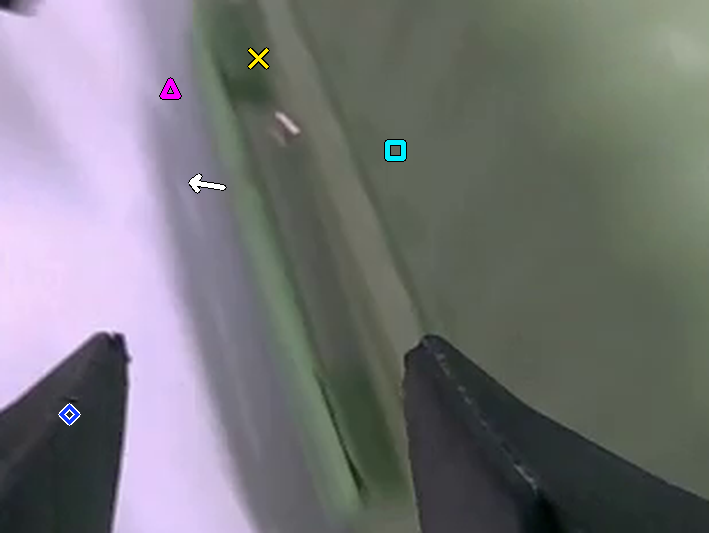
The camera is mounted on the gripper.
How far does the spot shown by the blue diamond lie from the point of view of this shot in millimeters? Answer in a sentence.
Looking through the camera, the spot shown by the blue diamond is about 104 millimetres away.
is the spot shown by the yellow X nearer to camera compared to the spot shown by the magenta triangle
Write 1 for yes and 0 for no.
1
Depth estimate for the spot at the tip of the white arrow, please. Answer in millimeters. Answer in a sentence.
The spot at the tip of the white arrow appears at a camera distance of 437 millimetres.
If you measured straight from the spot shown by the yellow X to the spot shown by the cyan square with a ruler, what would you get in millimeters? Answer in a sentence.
The vector from the spot shown by the yellow X to the spot shown by the cyan square has a length of 113 millimetres.
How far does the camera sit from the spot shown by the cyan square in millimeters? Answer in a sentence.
Along the camera's viewing axis, the spot shown by the cyan square is 250 millimetres out.
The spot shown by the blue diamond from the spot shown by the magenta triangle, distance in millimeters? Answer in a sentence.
The direct distance between the spot shown by the blue diamond and the spot shown by the magenta triangle works out to 382 millimetres.
